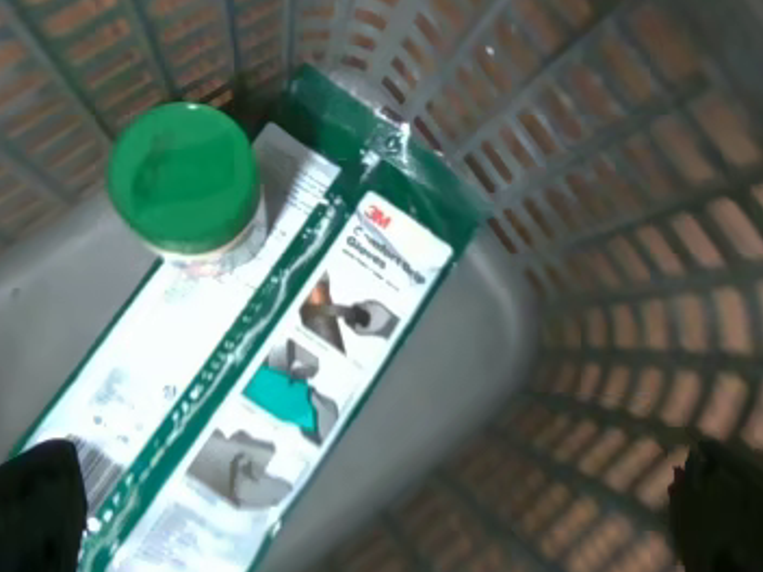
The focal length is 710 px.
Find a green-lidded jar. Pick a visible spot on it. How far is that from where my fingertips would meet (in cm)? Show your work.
Where the fingertips would meet: at (371, 477), depth ≈ 9.5 cm
Green-lidded jar: at (183, 163), depth ≈ 31.4 cm
Ahead = object depth - fingertip depth = 31.4 - 9.5 = 21.9 cm
Right of the fingertips ≈ -8.6 cm
Down from the fingertips ≈ -6.2 cm
Straight-line distance = √(ahead² + right² + down²) = √(21.9² + (-8.6)² + (-6.2)²) = 24.3 cm
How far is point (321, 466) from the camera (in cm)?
37.6
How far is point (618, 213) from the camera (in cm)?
29.7
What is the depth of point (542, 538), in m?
0.269
